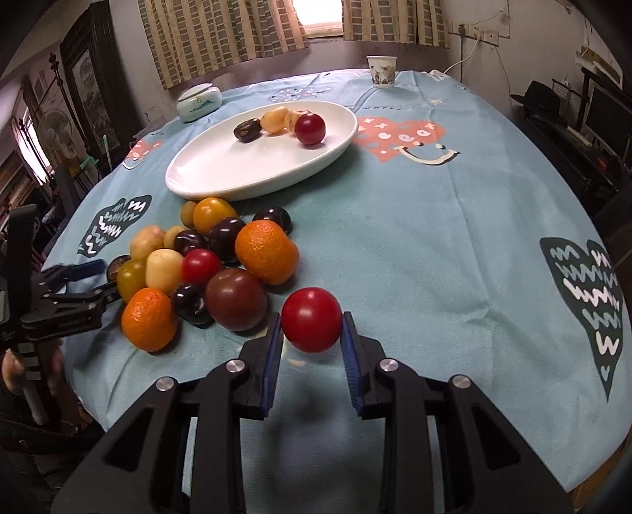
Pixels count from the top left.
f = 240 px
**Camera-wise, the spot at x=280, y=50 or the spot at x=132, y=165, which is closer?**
The spot at x=132, y=165

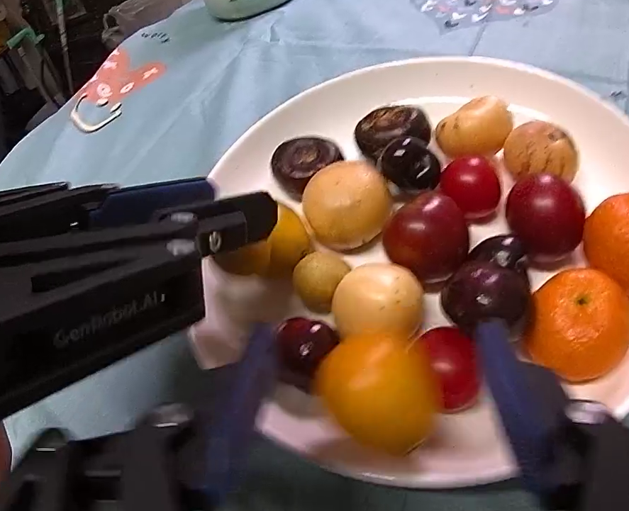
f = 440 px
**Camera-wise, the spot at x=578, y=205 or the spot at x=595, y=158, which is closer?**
The spot at x=578, y=205

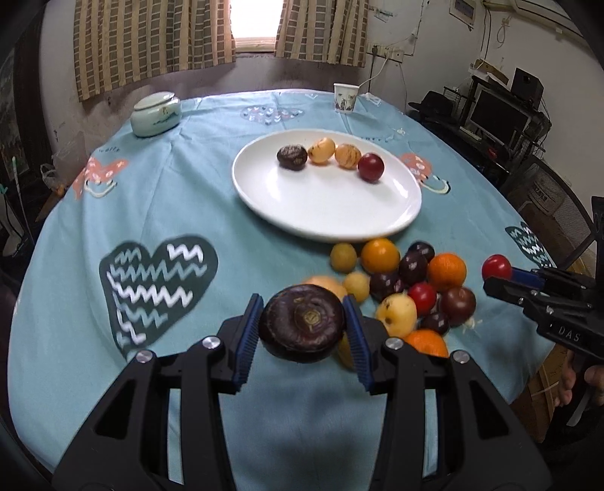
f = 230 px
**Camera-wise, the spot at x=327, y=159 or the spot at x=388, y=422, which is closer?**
The spot at x=388, y=422

